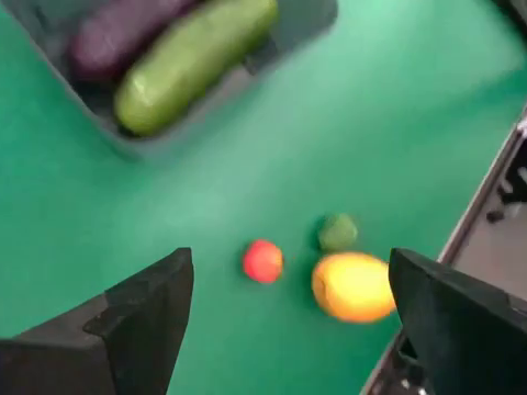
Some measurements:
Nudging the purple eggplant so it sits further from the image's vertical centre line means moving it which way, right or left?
Left.
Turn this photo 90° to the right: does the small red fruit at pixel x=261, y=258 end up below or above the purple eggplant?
Below.
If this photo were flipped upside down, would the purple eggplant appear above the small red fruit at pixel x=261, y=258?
No.
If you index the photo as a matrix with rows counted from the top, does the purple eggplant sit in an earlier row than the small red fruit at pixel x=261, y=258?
Yes.
